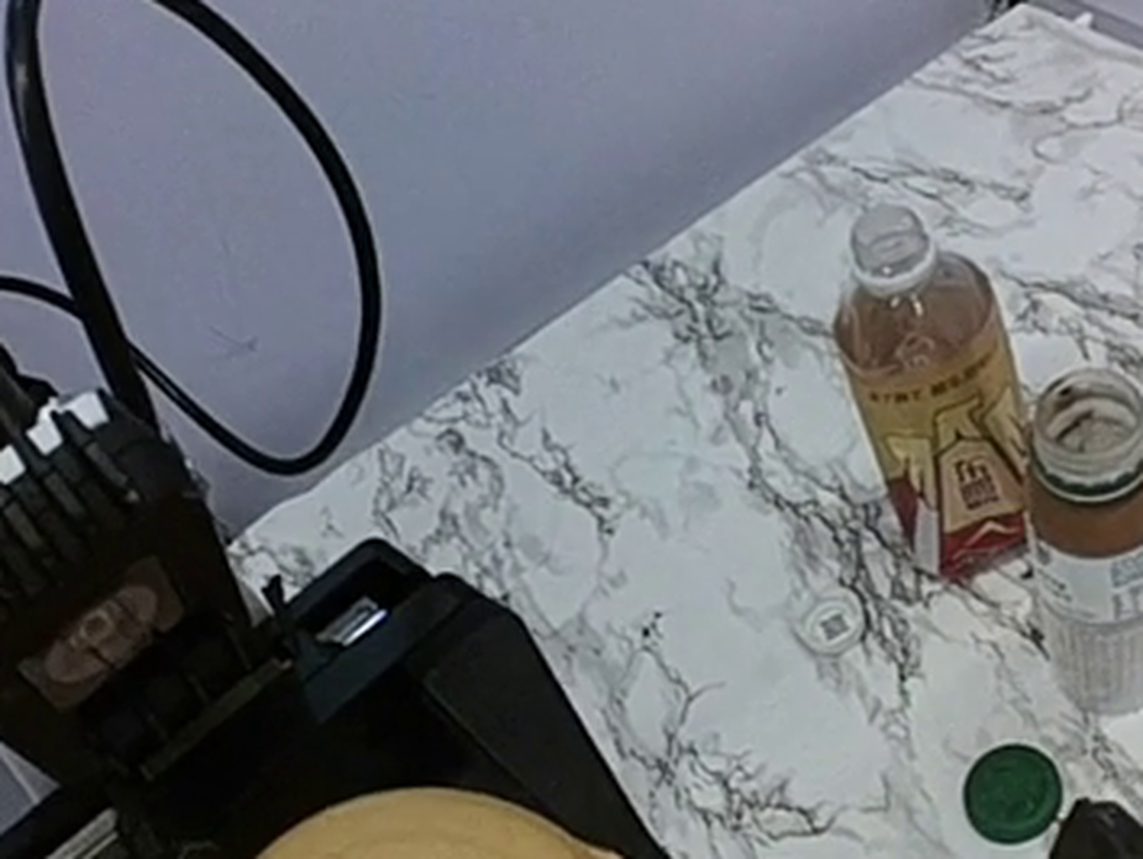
Suppose the fingers open to 37 millimetres. Is the amber tea bottle located at column 918, row 318 too wide to slip between them?
Answer:
Yes
Looking at the picture, is the dark green round cap located at column 1012, row 786 down or up from the amber tea bottle located at column 918, row 318? Just say which.
Answer:
Down
If we moved the dark green round cap located at column 1012, row 786 instead of the camera, which way sideways would it need to go to be horizontally centred in the photo?
Answer:
Left
